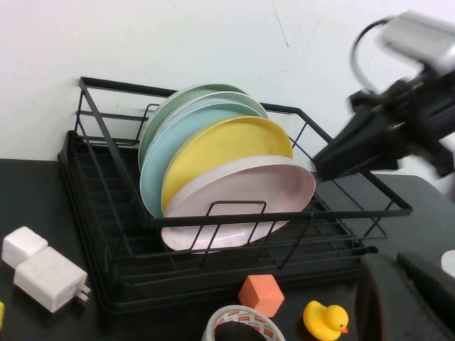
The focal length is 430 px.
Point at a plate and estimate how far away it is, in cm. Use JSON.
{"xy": [237, 138], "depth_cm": 54.8}
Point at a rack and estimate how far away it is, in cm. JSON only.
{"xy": [138, 273], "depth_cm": 52.4}
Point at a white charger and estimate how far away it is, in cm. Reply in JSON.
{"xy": [46, 275], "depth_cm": 44.6}
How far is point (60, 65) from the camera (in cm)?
60.8
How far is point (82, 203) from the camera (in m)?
0.571
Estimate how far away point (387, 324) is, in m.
0.079
